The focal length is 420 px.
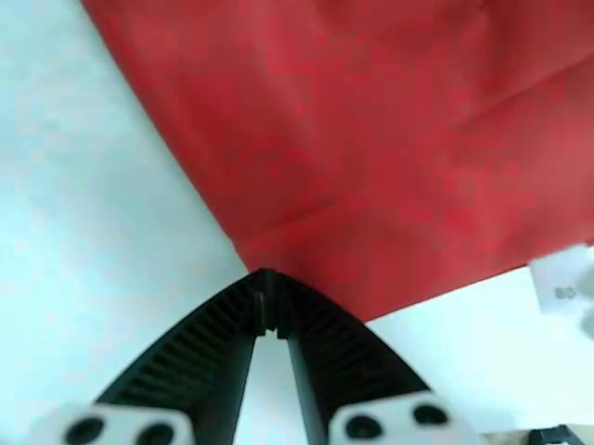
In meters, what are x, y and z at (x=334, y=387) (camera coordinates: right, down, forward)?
(0.007, 0.033, 0.083)

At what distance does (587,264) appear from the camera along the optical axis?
0.157 m

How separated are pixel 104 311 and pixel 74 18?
0.114 meters

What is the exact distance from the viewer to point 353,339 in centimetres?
9.7

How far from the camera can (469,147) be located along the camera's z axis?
135 millimetres

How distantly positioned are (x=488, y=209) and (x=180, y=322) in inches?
4.17

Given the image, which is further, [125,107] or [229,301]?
[125,107]

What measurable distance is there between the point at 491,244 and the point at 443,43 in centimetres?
7.1

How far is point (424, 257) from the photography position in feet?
0.500

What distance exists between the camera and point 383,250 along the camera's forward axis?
0.151m

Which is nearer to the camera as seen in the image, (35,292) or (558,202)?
(558,202)

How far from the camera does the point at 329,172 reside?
0.141 m

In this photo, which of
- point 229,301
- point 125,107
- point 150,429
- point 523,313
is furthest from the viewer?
point 523,313

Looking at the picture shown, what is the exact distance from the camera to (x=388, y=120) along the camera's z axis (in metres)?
0.133

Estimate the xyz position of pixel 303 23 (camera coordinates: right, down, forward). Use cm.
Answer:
(0.2, -5.8, 12.1)

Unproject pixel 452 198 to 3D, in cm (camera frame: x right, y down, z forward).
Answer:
(5.2, -0.8, 14.2)

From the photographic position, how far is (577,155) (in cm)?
13.2

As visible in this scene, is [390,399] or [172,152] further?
[172,152]

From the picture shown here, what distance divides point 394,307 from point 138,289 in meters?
0.104

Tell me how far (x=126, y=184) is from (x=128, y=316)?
63mm

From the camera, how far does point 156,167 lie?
0.484 ft

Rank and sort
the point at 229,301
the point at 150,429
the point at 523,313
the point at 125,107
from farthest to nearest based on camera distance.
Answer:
the point at 523,313
the point at 125,107
the point at 229,301
the point at 150,429

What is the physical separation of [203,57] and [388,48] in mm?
55
